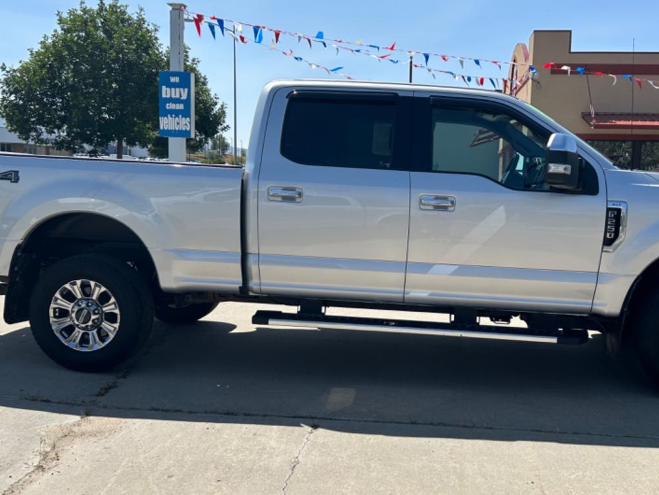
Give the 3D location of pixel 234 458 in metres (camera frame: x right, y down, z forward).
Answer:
(-0.52, 1.17, 3.88)

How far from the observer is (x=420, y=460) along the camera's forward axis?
12.7ft

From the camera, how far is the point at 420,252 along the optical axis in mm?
4941

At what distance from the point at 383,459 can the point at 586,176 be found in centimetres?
245

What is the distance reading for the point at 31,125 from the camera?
104ft

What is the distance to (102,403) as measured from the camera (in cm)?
477

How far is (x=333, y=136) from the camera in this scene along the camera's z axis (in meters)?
5.16

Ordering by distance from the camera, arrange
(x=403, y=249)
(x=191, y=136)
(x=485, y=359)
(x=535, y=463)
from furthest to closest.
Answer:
(x=191, y=136), (x=485, y=359), (x=403, y=249), (x=535, y=463)

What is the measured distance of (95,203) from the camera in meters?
5.24

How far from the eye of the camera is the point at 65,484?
360 cm

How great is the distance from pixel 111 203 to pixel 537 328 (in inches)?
130

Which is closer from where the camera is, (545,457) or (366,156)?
(545,457)

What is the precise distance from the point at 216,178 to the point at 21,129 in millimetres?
30027

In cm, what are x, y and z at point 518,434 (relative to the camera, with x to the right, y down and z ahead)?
(118, 117, 425)

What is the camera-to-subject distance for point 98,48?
31.1 meters

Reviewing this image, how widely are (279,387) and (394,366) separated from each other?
1.08 metres

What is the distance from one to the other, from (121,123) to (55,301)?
1085 inches

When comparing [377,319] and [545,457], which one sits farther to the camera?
[377,319]

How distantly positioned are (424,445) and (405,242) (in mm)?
1497

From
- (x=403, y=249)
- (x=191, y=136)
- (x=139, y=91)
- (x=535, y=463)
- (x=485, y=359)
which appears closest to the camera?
(x=535, y=463)

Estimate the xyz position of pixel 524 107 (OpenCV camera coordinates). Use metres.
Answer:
(1.43, -1.03, 5.01)

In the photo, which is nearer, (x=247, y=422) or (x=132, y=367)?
(x=247, y=422)

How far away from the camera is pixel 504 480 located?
361cm
